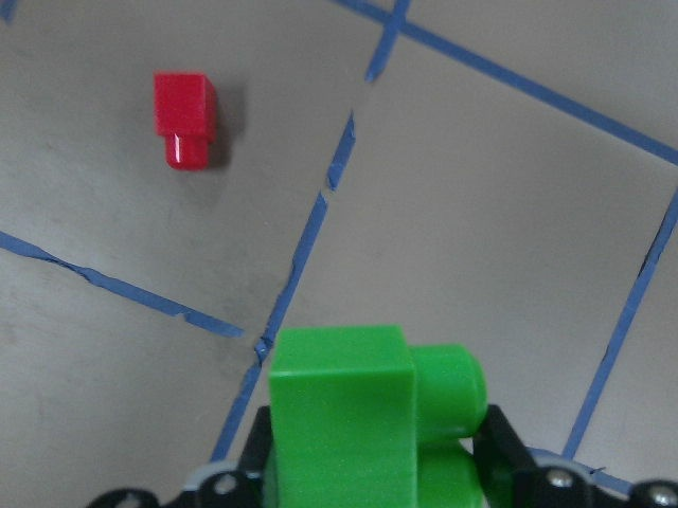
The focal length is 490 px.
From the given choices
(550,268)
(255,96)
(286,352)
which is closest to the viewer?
(286,352)

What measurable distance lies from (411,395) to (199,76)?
247 millimetres

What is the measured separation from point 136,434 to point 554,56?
39.5 centimetres

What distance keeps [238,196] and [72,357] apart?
0.523 ft

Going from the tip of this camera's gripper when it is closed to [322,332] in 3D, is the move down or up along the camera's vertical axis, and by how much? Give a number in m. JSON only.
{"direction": "up", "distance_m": 0.034}

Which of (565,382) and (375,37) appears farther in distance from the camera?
(565,382)

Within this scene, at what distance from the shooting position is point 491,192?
13.69 inches

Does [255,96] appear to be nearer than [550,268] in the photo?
Yes

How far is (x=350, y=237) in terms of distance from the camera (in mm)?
344

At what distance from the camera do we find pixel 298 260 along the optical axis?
343mm

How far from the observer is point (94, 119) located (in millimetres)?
327

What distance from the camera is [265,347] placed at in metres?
0.343

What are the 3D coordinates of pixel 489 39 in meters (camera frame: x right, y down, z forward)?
(0.103, -0.148, 0.340)

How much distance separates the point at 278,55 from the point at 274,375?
0.264 meters

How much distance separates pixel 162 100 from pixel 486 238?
0.233 metres

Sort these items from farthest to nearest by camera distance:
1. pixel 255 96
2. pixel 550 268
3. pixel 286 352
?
1. pixel 550 268
2. pixel 255 96
3. pixel 286 352

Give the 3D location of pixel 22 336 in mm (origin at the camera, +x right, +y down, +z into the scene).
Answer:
(-218, 56, 335)

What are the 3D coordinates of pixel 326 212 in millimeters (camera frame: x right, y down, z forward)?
(-10, -29, 342)

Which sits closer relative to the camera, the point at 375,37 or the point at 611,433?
the point at 375,37

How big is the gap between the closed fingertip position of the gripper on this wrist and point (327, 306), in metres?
0.189

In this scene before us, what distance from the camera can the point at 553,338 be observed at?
35.9 cm

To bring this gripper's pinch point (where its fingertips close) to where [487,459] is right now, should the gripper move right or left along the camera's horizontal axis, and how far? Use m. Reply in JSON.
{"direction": "right", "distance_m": 0.029}

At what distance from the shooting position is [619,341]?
0.362 meters

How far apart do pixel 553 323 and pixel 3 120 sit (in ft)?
1.324

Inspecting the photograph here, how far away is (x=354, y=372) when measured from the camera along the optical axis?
126 millimetres

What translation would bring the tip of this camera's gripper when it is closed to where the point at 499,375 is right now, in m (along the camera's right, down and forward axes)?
(0.103, 0.031, 0.198)

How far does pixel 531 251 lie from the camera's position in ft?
1.158
